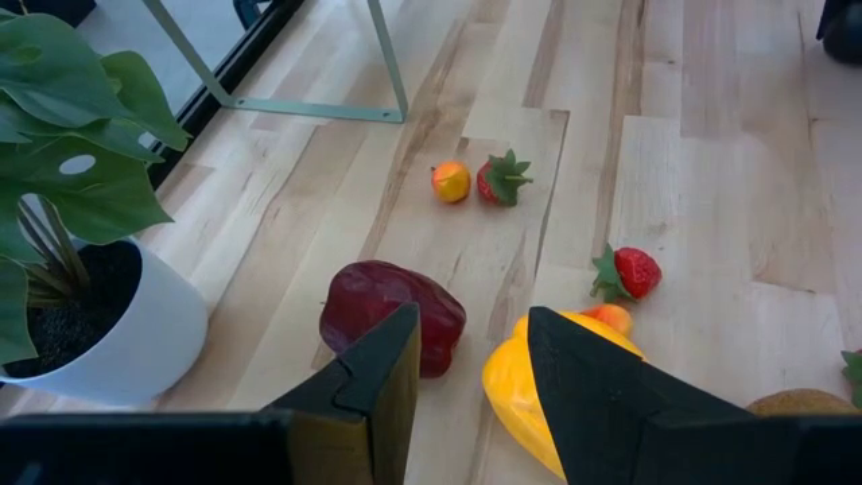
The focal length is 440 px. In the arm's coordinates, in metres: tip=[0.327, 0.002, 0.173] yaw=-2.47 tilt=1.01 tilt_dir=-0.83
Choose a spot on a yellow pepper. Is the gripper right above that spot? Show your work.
Yellow pepper: pixel (507, 375)
Where the gripper would land: (489, 462)
Offset right in the image ≈ 0.011 m
Offset up in the image ≈ 0.025 m
Image right, in the arm's axes = (cos(yaw), sin(yaw)) = (cos(-2.47), sin(-2.47)) = (-0.783, -0.622)
Image up, in the arm's axes = (-sin(yaw), cos(yaw)) = (0.622, -0.783)
Move = offset right × image right + offset up × image up = 0.011 × (-0.783, -0.622) + 0.025 × (0.622, -0.783) = (0.007, -0.026) m
Target = tip + move = (0.327, 0.002) + (0.007, -0.026) = (0.334, -0.024) m
Length of the move = √(0.007² + (-0.026)²) = 0.027 m
Lined up (within 0.02 m)? 0.027 ≥ 0.02, so no
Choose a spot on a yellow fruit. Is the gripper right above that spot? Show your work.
Yellow fruit: pixel (450, 179)
Where the gripper would land: (489, 462)
Offset right in the image ≈ -0.015 m
Offset up in the image ≈ 0.185 m
Image right, in the arm's axes = (cos(yaw), sin(yaw)) = (cos(-2.47), sin(-2.47)) = (-0.783, -0.622)
Image up, in the arm's axes = (-sin(yaw), cos(yaw)) = (0.622, -0.783)
Move = offset right × image right + offset up × image up = -0.015 × (-0.783, -0.622) + 0.185 × (0.622, -0.783) = (0.127, -0.136) m
Target = tip + move = (0.327, 0.002) + (0.127, -0.136) = (0.454, -0.134) m
Length of the move = √(0.127² + (-0.136)²) = 0.186 m
Lined up (within 0.02 m)? 0.186 ≥ 0.02, so no
